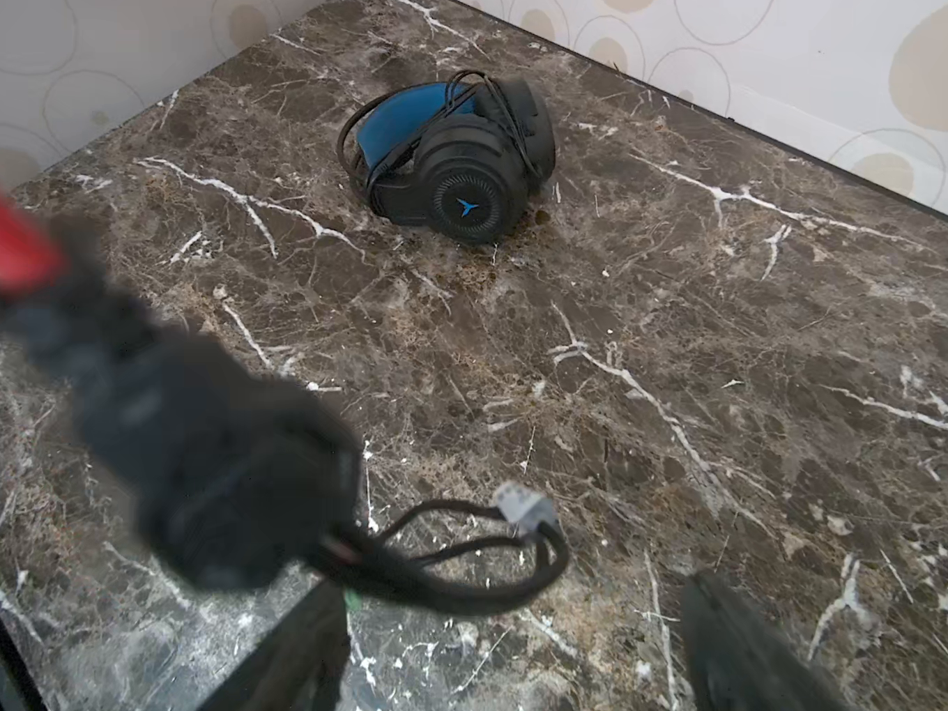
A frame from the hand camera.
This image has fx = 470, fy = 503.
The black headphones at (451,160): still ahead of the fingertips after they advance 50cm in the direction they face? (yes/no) no
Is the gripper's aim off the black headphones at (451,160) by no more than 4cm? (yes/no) no
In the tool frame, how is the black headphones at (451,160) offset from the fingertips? 4.7cm left, then 3.3cm up, then 32.4cm forward
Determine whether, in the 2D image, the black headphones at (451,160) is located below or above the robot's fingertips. above
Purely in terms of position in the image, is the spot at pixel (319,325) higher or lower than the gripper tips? higher
